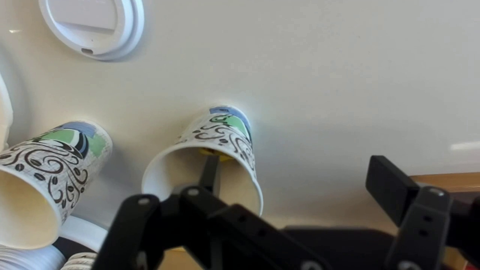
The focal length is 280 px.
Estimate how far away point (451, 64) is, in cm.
24.9
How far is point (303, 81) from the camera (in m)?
0.266
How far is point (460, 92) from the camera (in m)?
0.259
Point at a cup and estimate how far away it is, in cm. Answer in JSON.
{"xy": [52, 165], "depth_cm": 23.1}
